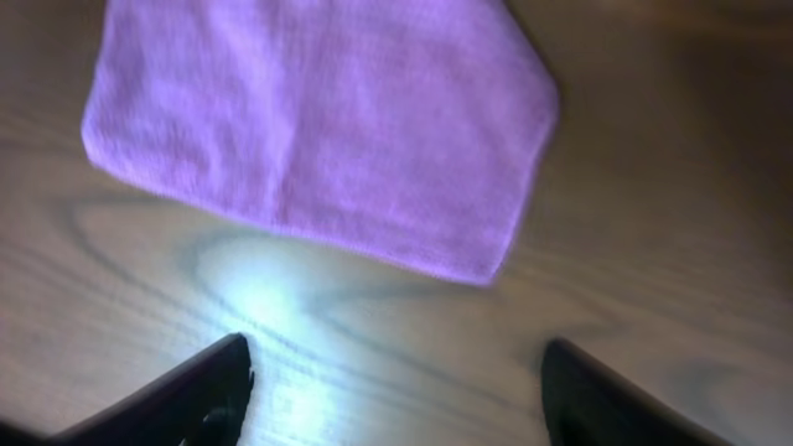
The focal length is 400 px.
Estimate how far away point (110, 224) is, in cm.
27.6
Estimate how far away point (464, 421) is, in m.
0.257
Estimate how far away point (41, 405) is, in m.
0.289
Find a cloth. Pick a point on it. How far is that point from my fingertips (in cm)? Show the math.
Where the fingertips would meet: at (391, 368), depth ≈ 9.5 cm
Cloth: at (340, 119), depth ≈ 24.4 cm
Ahead = object depth - fingertip depth = 24.4 - 9.5 = 14.9 cm
Right of the fingertips ≈ -3.2 cm
Down from the fingertips ≈ -9.6 cm
Total distance = √(ahead² + right² + down²) = √(14.9² + (-3.2)² + (-9.6)²) = 18.0 cm
